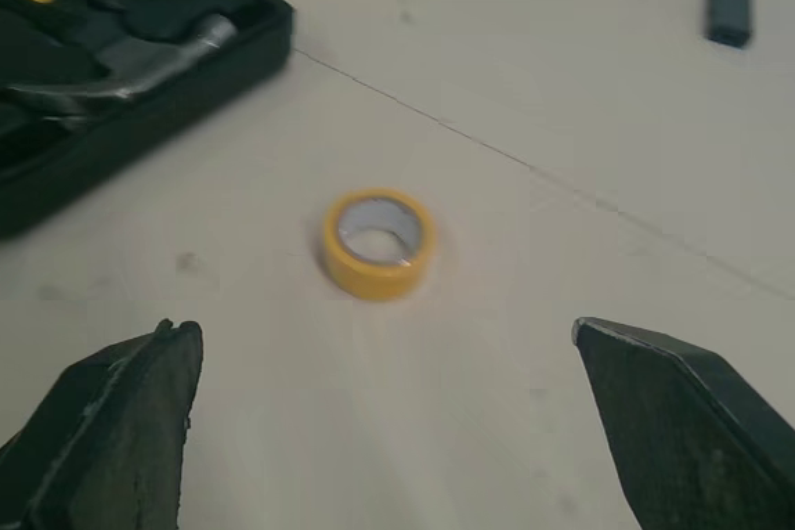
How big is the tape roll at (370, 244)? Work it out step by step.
Actual span ≈ 4.5 cm
Opposite edges: (324, 244), (434, 244)
Span in the image = 434 − 324 = 110 px
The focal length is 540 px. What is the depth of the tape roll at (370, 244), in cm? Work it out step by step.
Distance from the camera = focal length × actual span / span in the image = 540 × 4.5 / 110 = 22.1 cm
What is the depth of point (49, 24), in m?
0.27
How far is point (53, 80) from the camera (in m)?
0.25
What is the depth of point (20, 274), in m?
0.21
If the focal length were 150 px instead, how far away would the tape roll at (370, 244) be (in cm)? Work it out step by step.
Distance from the camera = focal length × actual span / span in the image = 150 × 4.5 / 110 = 6.1 cm
